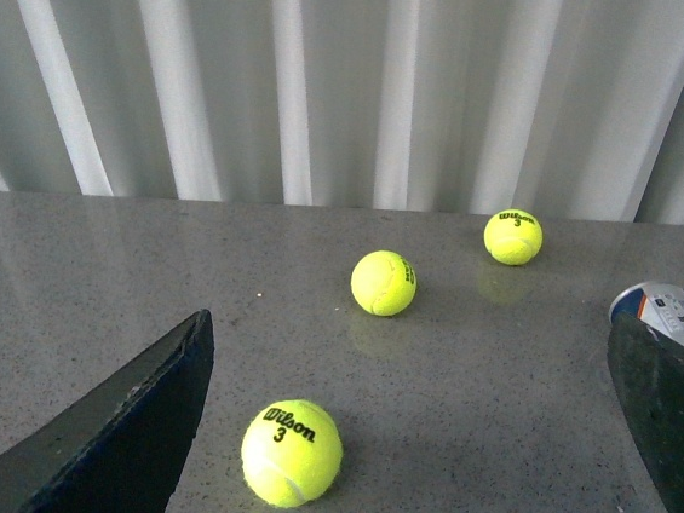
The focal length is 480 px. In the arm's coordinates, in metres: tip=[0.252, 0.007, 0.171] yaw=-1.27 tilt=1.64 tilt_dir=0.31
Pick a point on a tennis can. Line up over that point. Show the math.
Tennis can: at (671, 309)
Where the gripper would land: below the image
Gap right in the image: about 0.264 m
Gap up in the image: about 0.261 m
Image right, in the arm's axes = (cos(yaw), sin(yaw)) = (cos(-1.27), sin(-1.27)) = (0.296, -0.955)
Image up, in the arm's axes = (-sin(yaw), cos(yaw)) = (0.955, 0.296)
Move = gap right * image right + gap up * image up = 0.264 * (0.296, -0.955) + 0.261 * (0.955, 0.296) = (0.327, -0.175) m
Target = tip + move = (0.252, 0.007) + (0.327, -0.175) = (0.579, -0.168) m
Length of the move = sqrt(0.327^2 + (-0.175)^2) = 0.371 m
Lined up to begin with (within 0.02 m)? 0.371 >= 0.02, so no
